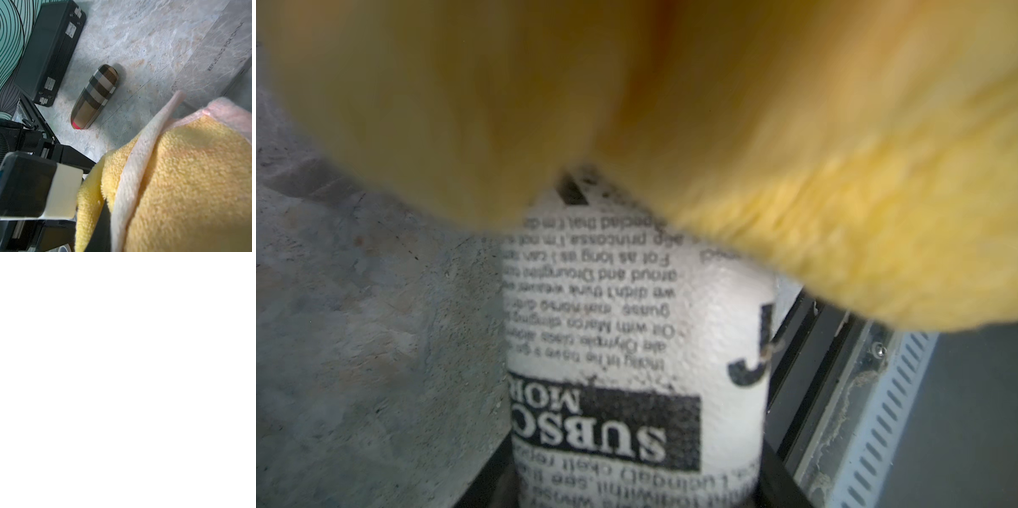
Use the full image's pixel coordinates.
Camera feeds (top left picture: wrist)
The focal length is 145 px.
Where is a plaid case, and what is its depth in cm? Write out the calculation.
Position in the image: (94, 98)
Edges: (74, 128), (113, 68)
Span in pixels = √((113 - 74)² + (128 - 68)²) = 72 px
Physical span ≈ 15.9 cm
Depth = focal length × physical span / span in pixels = 145 × 15.9 / 72 = 32.0 cm
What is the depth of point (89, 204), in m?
0.088
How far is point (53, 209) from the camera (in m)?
0.090
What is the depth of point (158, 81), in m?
0.282
